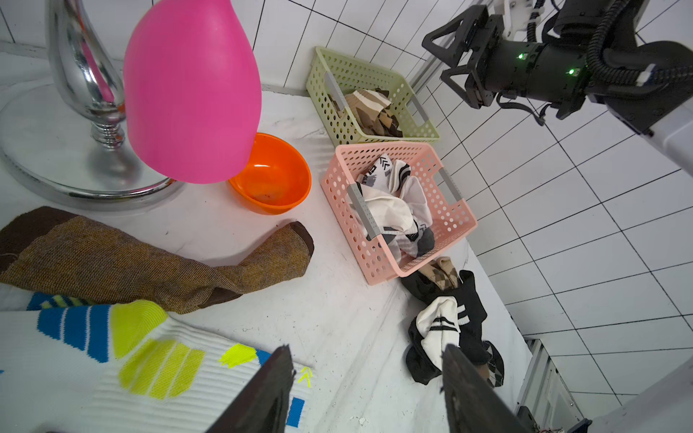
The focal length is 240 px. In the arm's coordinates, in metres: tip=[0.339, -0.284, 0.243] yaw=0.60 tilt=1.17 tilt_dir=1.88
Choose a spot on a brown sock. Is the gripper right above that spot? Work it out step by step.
Brown sock: at (95, 268)
Spot straight below the gripper: (235, 383)
Offset right in the picture ≈ -0.138 m
Offset up in the picture ≈ 0.073 m
Picture right, in the arm's axes = (cos(yaw), sin(yaw)) = (cos(0.60), sin(0.60)) = (0.825, 0.565)
Picture up, in the arm's axes = (-sin(yaw), cos(yaw)) = (-0.565, 0.825)
Move = offset right * picture right + offset up * picture up = -0.138 * (0.825, 0.565) + 0.073 * (-0.565, 0.825) = (-0.155, -0.018) m
Goal = tip + move = (0.339, -0.284) + (-0.155, -0.018) = (0.184, -0.302) m
Distance to move = sqrt((-0.155)^2 + (-0.018)^2) = 0.156 m
Lined up (within 0.02 m)? 0.156 >= 0.02, so no
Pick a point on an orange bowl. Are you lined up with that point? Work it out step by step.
Orange bowl: at (273, 182)
Spot straight below the gripper: (235, 383)
Offset right in the picture ≈ -0.016 m (measured parallel to the ground, though from here the point appears right of the landing spot)
Offset up in the picture ≈ 0.235 m
Picture right, in the arm's axes = (cos(yaw), sin(yaw)) = (cos(0.60), sin(0.60)) = (0.825, 0.565)
Picture up, in the arm's axes = (-sin(yaw), cos(yaw)) = (-0.565, 0.825)
Move = offset right * picture right + offset up * picture up = -0.016 * (0.825, 0.565) + 0.235 * (-0.565, 0.825) = (-0.146, 0.185) m
Goal = tip + move = (0.339, -0.284) + (-0.146, 0.185) = (0.193, -0.099) m
Distance to move = sqrt((-0.146)^2 + 0.185^2) = 0.236 m
Lined up (within 0.02 m)? 0.236 >= 0.02, so no
